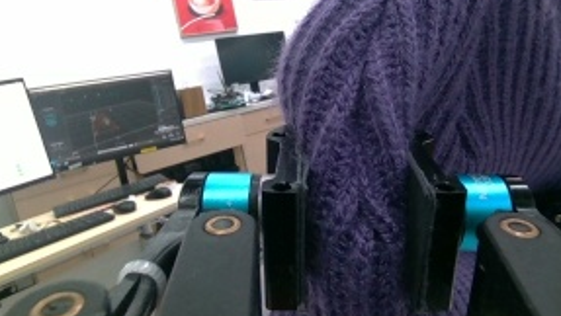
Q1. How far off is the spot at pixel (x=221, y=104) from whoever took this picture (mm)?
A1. About 2822 millimetres from the camera.

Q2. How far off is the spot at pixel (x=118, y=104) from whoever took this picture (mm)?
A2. About 1738 millimetres from the camera.

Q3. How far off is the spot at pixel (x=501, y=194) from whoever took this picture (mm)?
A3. About 81 millimetres from the camera.

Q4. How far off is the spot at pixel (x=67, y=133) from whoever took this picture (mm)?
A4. About 1648 millimetres from the camera.

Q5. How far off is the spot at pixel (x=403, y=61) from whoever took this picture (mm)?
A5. About 90 millimetres from the camera.

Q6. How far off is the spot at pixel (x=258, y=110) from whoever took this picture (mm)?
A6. About 2846 millimetres from the camera.

